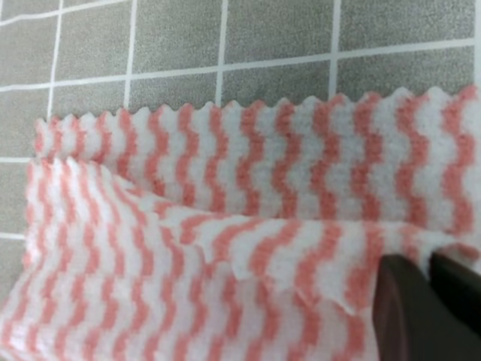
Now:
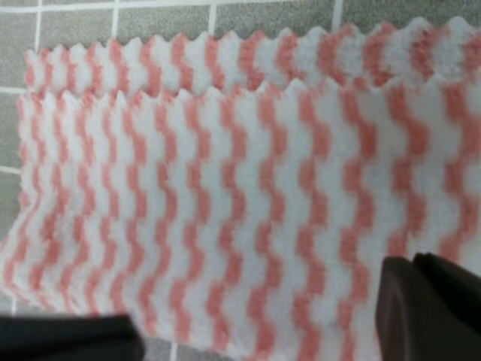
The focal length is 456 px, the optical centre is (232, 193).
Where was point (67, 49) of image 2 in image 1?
[77, 118]
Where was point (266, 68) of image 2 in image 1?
[266, 131]
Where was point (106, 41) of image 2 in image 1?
[116, 110]
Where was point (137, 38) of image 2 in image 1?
[146, 108]
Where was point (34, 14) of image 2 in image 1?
[47, 89]
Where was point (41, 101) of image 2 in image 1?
[50, 166]
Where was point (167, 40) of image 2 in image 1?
[174, 109]
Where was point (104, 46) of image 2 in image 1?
[114, 114]
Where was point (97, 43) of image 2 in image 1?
[107, 113]
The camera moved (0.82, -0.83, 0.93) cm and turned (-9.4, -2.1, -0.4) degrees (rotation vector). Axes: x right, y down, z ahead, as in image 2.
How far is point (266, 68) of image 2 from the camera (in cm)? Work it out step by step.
In image 1: (266, 131)
Lens distortion: small
Corrected for the turn = (266, 131) rotated by (9.4, 2.1, 0.4) degrees = (285, 52)
Parallax in x = 285 - 266 = 19 px
Pixels from centre = 285 - 232 = 53 px
Depth = (focal length · move right - pixels from centre · move ahead) / parallax = (456 · 0.82 - 53 · 0.93) / 19 = (373.92 - 49.29) / 19 = 324.63 / 19 = 17.1 cm
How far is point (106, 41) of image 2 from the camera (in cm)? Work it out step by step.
In image 1: (116, 110)
Lens distortion: small
Corrected for the turn = (116, 110) rotated by (9.4, 2.1, 0.4) degrees = (130, 30)
Parallax in x = 130 - 106 = 24 px
Pixels from centre = 130 - 232 = -102 px
Depth = (focal length · move right - pixels from centre · move ahead) / parallax = (456 · 0.82 - (-102) · 0.93) / 24 = (373.92 - (-94.86)) / 24 = 468.78 / 24 = 19.5 cm
